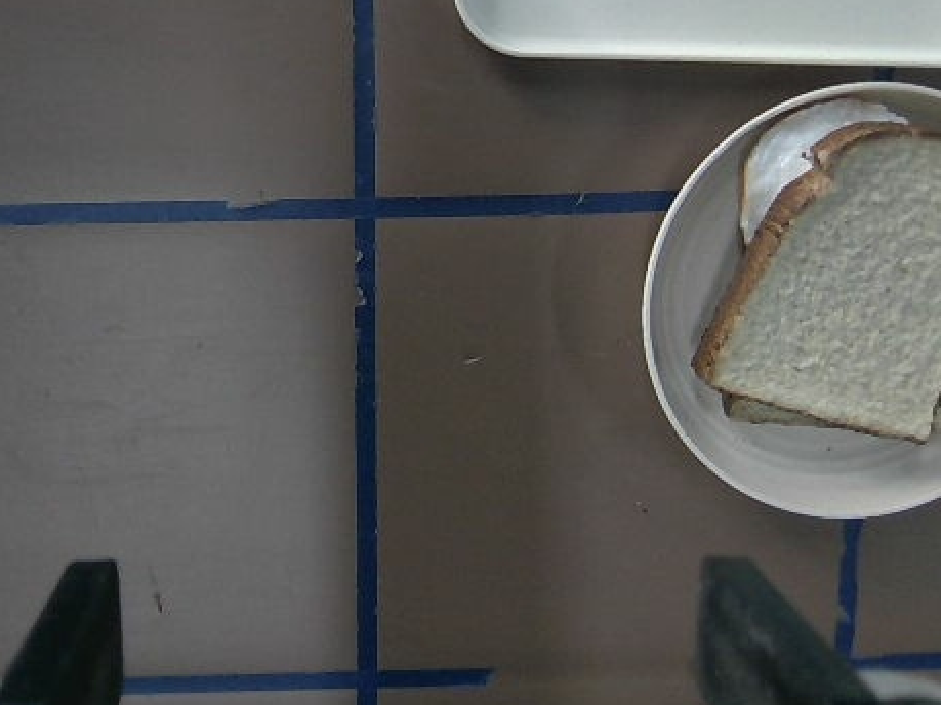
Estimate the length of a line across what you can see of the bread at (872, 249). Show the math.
Real span: about 13.4 cm
Edges: (803, 414), (923, 131)
Span in the image = sqrt((923 - 803)^2 + (414 - 131)^2) = 307 px
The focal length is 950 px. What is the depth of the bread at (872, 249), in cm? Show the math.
Depth = focal length * real span / span in the image = 950 * 13.4 / 307 = 41.5 cm
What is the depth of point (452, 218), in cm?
44.5
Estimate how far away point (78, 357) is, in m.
0.451
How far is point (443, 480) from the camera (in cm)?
46.3
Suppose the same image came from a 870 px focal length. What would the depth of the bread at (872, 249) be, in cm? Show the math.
Depth = focal length * real span / span in the image = 870 * 13.4 / 307 = 38.0 cm
